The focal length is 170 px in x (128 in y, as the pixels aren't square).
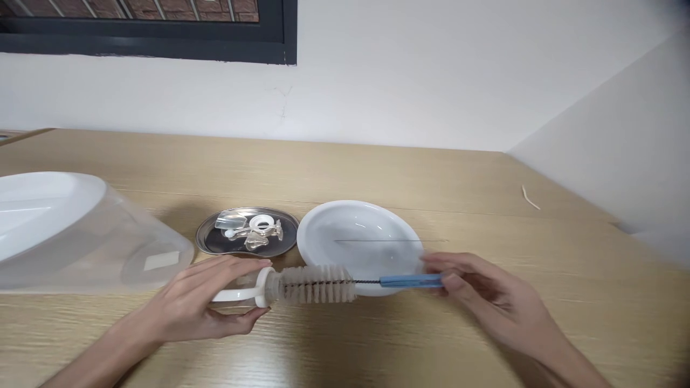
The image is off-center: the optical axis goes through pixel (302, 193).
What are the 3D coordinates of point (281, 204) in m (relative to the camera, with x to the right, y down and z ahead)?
(-0.050, 0.034, 0.407)

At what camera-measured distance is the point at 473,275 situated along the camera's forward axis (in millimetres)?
194

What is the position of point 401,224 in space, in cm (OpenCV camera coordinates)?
(17.7, 7.3, 29.8)

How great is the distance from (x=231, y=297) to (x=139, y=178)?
1.836ft

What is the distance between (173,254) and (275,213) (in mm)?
200

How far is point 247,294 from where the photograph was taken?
0.578 ft

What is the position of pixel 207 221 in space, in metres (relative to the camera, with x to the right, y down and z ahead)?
(-0.191, 0.077, 0.340)

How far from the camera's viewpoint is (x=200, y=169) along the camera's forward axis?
1.677 feet

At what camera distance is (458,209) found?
1.337 ft

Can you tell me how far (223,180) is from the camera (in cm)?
47.9

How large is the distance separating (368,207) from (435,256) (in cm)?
13.4

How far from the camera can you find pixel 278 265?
293mm

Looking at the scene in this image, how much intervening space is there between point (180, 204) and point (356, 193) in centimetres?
43.2

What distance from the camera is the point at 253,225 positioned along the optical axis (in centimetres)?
34.5

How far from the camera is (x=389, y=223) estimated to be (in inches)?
11.85

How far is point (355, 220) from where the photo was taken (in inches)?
11.81

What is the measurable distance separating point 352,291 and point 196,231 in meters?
0.296
